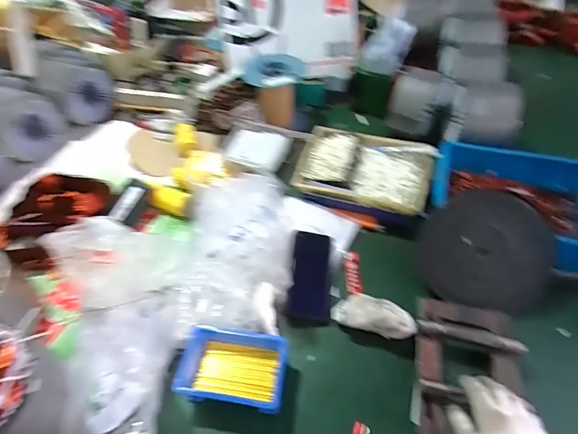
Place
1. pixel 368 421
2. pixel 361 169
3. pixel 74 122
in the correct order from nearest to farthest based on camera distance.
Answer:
pixel 368 421 → pixel 361 169 → pixel 74 122

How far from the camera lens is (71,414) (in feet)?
1.611

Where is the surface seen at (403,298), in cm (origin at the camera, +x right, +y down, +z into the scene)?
(21.5, 15.2, 68.4)

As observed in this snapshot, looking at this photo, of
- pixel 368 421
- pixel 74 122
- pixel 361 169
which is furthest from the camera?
pixel 74 122

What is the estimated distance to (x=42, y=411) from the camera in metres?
0.476

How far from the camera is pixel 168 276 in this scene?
1.966 feet

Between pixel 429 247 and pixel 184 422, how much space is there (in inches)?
19.18

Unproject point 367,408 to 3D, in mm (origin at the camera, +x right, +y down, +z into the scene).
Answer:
(115, 281, 535)

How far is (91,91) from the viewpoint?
3.288ft

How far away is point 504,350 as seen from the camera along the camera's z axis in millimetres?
531

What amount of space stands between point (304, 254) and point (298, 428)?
0.912 ft

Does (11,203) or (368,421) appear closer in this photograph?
(368,421)

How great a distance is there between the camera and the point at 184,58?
1.125 metres

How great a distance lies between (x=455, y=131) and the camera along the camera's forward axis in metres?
0.774

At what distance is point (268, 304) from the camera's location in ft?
1.978

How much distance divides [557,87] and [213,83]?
1169 millimetres

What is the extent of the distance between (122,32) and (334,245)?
95.2 cm

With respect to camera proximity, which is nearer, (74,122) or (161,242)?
(161,242)

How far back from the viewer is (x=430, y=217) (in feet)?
2.177

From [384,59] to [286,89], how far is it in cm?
24.4

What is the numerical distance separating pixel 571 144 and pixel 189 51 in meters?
1.245

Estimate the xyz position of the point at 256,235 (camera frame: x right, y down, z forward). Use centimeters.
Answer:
(-6.2, 3.6, 68.7)

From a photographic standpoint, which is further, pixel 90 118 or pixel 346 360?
pixel 90 118
